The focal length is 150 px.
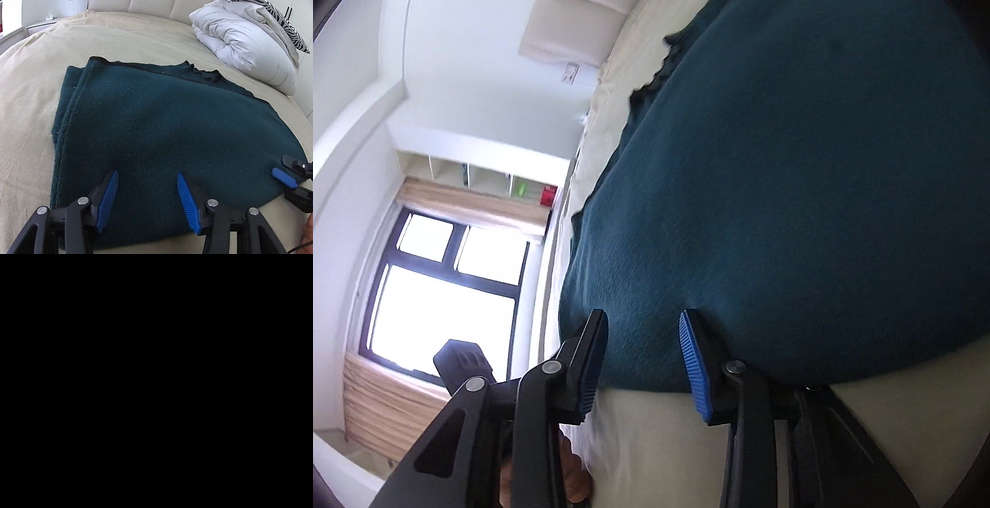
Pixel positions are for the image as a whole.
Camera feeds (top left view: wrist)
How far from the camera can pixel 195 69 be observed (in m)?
0.296

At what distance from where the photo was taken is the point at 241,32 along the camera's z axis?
412mm

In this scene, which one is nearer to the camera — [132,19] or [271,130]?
[271,130]

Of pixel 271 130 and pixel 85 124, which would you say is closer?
pixel 85 124

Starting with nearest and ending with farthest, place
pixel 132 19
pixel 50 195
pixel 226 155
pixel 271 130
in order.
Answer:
pixel 50 195
pixel 226 155
pixel 271 130
pixel 132 19

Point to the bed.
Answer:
(14, 113)

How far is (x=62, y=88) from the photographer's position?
0.152 metres

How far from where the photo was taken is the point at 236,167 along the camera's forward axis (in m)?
0.143

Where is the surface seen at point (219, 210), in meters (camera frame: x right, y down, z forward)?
(0.036, 0.045, 0.068)

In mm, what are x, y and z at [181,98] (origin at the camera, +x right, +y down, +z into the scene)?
(33, -38, 189)

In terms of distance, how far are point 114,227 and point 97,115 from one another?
0.329ft

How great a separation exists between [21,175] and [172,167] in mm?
133

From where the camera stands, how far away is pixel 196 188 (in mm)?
91

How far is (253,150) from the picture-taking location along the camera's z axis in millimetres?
171

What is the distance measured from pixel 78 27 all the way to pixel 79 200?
61.5 centimetres

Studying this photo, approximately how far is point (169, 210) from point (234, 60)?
1.949ft

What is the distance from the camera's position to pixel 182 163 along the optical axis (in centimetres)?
12.9

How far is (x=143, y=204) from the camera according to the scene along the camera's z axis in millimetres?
100
